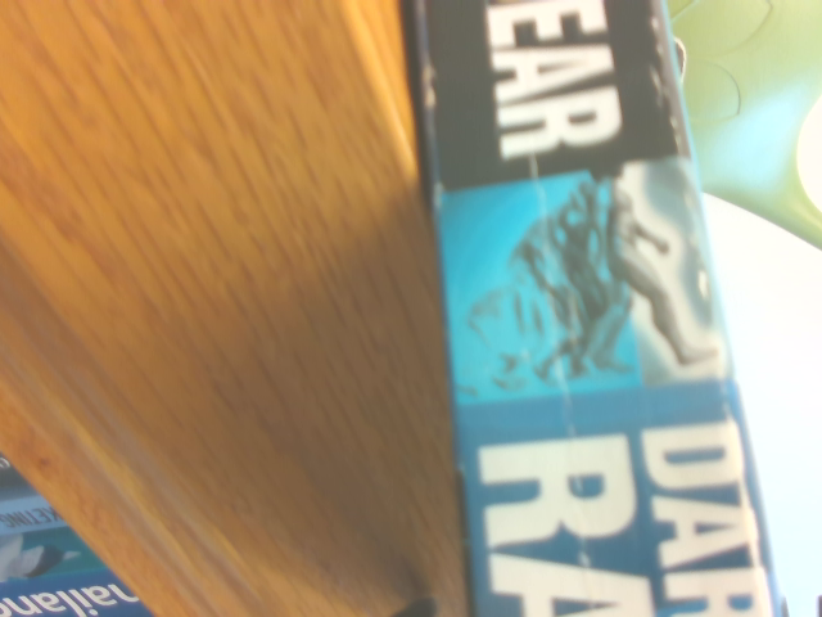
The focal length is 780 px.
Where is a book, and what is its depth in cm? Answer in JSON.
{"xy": [612, 501], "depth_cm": 7.8}
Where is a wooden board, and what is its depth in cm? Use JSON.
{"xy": [224, 405], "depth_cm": 12.4}
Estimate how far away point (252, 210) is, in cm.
9.8
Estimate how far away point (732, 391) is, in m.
0.079
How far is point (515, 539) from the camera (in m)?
0.079
